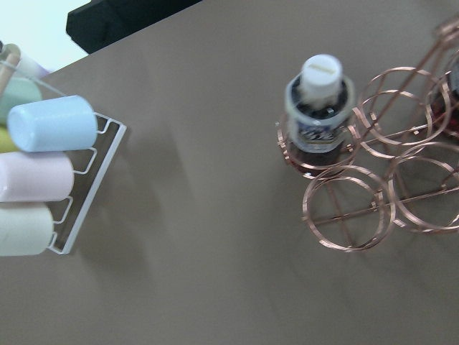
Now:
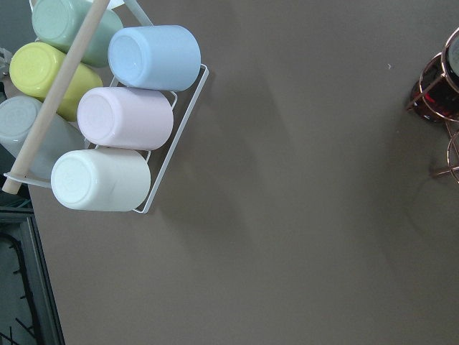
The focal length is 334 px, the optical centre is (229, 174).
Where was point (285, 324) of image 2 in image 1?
out of view
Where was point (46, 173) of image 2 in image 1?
out of view
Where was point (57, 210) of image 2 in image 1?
out of view
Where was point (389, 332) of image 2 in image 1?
out of view
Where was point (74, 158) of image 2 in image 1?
out of view
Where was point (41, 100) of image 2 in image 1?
out of view
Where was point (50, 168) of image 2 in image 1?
out of view
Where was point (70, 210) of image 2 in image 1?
out of view
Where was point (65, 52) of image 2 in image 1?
out of view
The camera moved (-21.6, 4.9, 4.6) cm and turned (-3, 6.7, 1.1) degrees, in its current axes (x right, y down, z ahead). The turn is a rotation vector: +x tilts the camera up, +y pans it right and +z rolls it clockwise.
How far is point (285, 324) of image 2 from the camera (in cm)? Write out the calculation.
Match in image 1: out of view, so can't triangulate
Depth ~ 41.6 cm
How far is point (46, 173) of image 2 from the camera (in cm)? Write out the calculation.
Match in image 1: out of view, so can't triangulate
Depth ~ 37.6 cm
